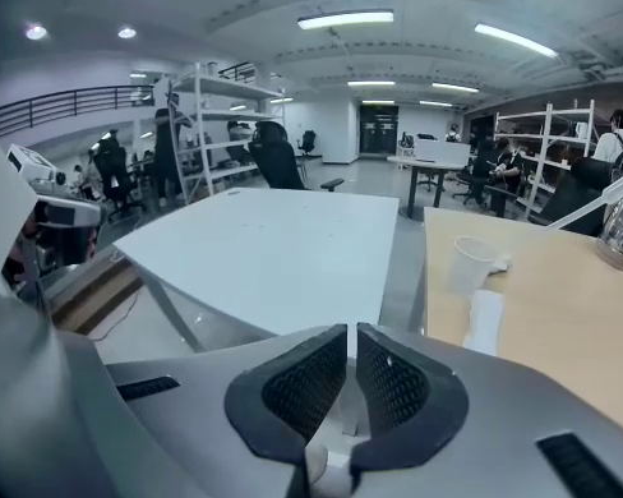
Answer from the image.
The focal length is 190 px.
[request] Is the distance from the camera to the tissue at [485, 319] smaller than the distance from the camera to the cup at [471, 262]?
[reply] Yes.
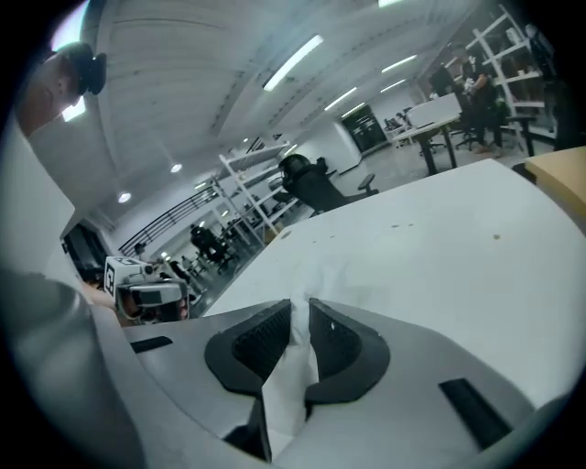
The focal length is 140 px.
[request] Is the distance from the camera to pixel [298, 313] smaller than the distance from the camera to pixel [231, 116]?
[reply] Yes.
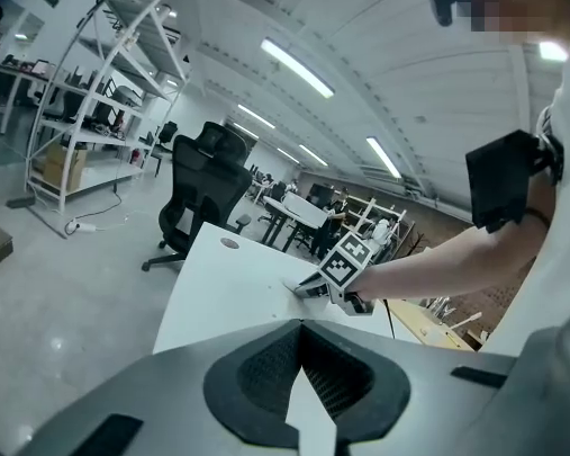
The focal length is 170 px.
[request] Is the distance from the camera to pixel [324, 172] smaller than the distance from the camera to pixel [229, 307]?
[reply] No.
